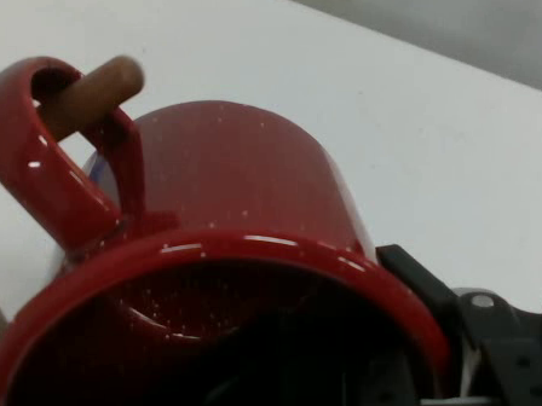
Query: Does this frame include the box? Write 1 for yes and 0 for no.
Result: 0
